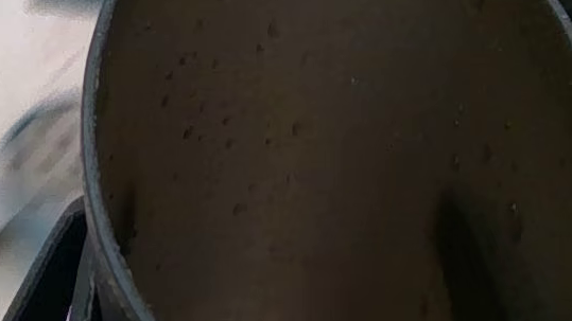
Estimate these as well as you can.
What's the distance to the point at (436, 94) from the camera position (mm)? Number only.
98
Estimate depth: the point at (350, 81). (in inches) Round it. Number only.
4
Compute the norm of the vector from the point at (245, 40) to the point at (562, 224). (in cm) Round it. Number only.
5
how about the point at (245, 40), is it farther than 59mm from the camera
yes
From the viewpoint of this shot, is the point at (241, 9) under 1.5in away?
no
